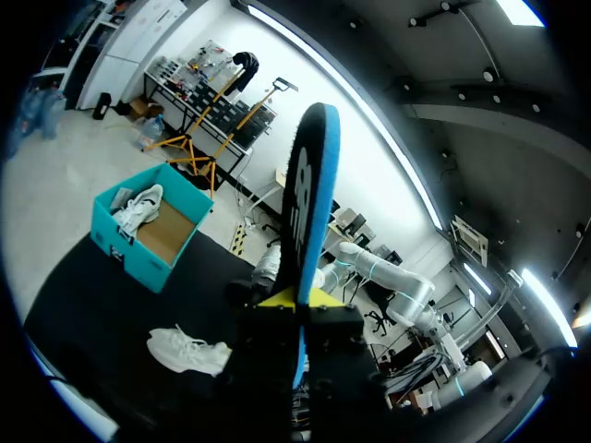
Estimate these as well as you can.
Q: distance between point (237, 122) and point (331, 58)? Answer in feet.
Roughly 5.7 feet.
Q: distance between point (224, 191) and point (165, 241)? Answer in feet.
Roughly 8.5 feet.
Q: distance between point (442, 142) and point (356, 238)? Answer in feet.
Roughly 9.3 feet.
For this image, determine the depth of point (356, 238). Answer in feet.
Its depth is about 12.0 feet.
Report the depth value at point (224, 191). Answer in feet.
Close to 9.8 feet.
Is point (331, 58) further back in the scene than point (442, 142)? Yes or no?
no
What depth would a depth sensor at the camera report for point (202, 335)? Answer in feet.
Approximately 1.4 feet.
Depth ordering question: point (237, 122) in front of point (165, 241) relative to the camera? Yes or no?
no
